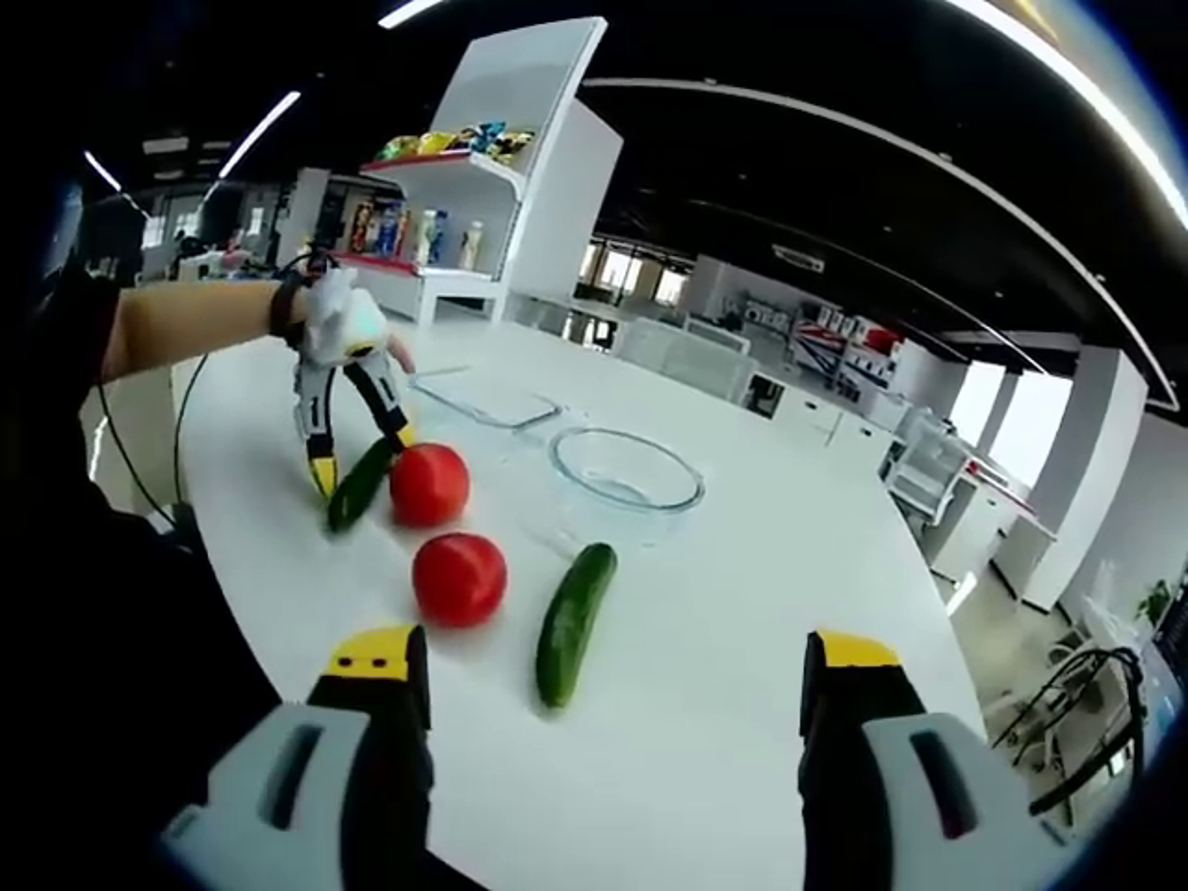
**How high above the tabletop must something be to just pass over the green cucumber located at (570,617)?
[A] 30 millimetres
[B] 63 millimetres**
A

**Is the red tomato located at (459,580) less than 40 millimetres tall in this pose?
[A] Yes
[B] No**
B

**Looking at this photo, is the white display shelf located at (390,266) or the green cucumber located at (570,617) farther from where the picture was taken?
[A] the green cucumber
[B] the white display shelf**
B

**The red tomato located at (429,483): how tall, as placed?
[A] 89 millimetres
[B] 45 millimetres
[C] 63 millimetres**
C

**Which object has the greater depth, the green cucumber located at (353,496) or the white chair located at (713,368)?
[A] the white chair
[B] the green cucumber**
A

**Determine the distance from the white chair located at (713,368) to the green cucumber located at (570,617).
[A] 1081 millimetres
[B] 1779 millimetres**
A

